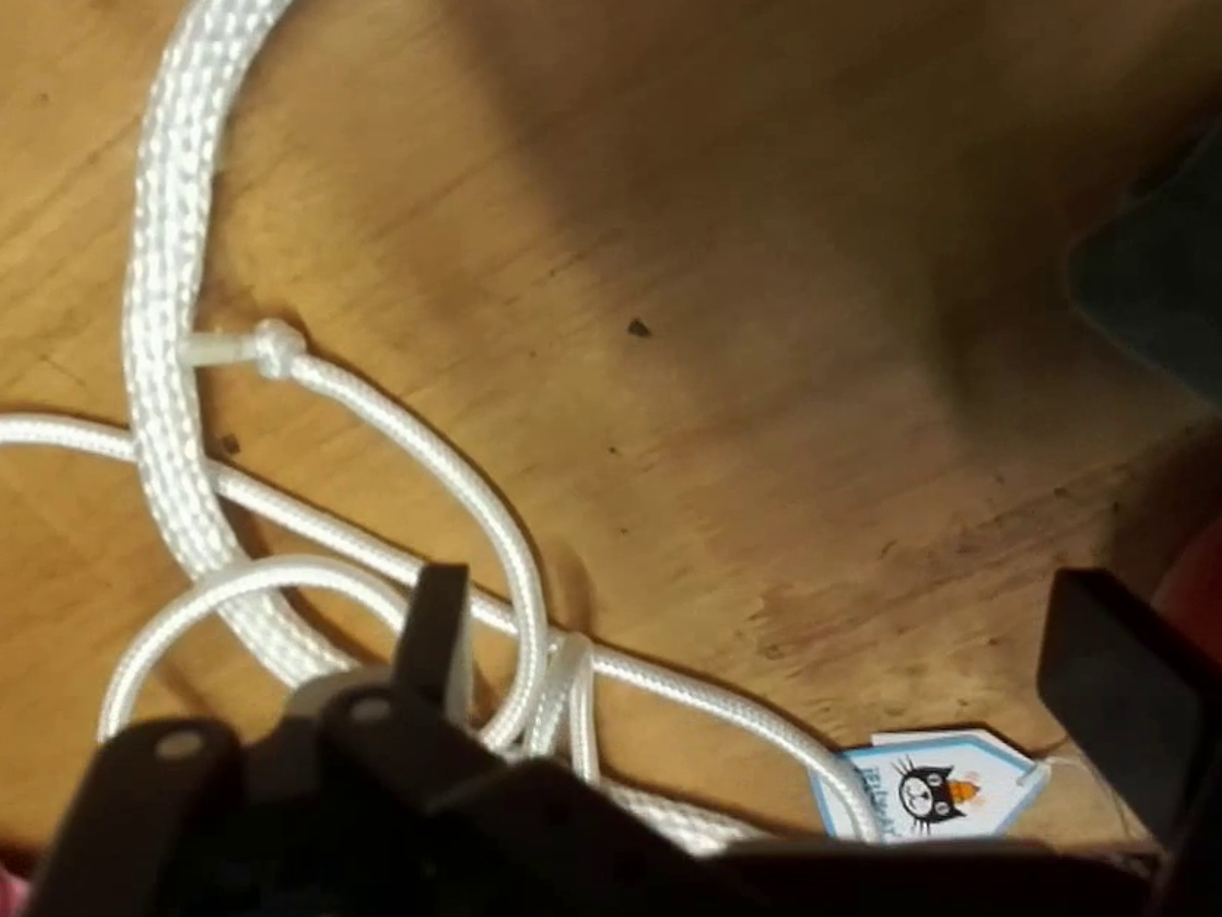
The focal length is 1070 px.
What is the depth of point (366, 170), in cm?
20.1
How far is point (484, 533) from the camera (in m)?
0.24
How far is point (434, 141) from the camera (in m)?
0.20
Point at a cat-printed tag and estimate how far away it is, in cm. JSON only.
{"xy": [953, 784], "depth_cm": 26.3}
